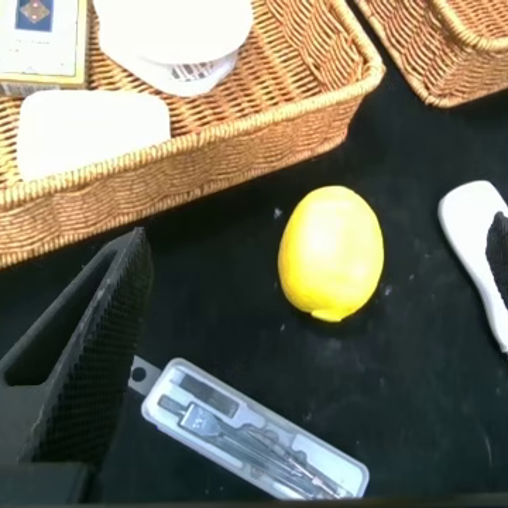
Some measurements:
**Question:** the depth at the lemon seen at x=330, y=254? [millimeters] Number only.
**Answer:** 248

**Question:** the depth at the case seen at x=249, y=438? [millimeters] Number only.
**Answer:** 242

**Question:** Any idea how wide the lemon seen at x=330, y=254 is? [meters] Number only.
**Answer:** 0.060

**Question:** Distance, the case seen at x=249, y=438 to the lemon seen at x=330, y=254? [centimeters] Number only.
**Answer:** 10.7

